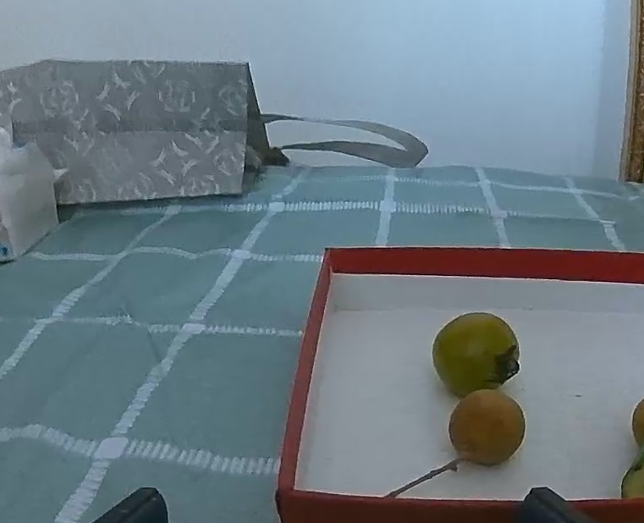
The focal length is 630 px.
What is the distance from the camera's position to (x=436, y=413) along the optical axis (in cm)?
24.2

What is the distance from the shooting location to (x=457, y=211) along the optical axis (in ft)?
1.66

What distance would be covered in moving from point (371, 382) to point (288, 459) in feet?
0.31

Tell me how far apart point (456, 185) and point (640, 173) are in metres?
0.28

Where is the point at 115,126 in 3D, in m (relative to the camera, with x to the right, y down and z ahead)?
(-0.182, -0.122, 0.534)

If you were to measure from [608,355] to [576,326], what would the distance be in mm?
29

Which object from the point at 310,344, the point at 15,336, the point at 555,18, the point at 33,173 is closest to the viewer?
the point at 310,344

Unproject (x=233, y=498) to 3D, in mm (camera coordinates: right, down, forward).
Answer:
(-31, 80, 203)

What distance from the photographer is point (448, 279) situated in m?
0.33

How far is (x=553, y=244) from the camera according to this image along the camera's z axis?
0.44 m

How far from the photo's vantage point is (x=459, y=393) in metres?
0.24

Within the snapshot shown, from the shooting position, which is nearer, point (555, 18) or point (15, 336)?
point (15, 336)

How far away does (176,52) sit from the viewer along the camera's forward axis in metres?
0.80

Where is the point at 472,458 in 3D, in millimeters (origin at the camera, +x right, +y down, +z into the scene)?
(52, 67, 207)

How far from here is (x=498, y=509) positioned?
152 mm

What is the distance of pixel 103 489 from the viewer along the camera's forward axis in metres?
0.21

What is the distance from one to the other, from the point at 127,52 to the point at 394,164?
1.353ft

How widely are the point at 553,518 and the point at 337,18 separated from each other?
29.52 inches

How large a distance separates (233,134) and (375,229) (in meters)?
0.16

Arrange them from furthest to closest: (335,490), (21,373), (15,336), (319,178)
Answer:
(319,178), (15,336), (21,373), (335,490)

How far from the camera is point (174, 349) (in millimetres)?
303

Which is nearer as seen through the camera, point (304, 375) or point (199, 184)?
point (304, 375)

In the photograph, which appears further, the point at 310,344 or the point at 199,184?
the point at 199,184
